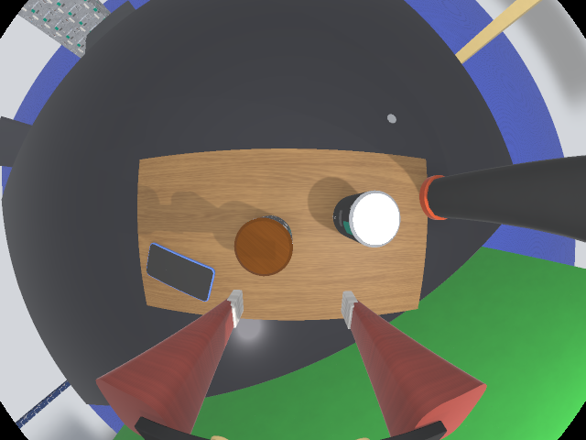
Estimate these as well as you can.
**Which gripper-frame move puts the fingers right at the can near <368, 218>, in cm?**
right 9.5, up 5.2, forward 11.3

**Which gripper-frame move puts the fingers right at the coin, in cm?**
right 19.4, up 24.0, forward 23.4

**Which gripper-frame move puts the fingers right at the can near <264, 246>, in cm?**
left 3.5, up 1.9, forward 10.9

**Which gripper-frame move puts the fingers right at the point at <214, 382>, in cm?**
left 18.6, down 34.6, forward 20.0

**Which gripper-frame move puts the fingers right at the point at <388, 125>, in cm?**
right 18.7, up 22.5, forward 23.5

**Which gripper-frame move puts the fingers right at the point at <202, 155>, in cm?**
left 16.6, up 15.9, forward 22.4

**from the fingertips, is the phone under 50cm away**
Yes

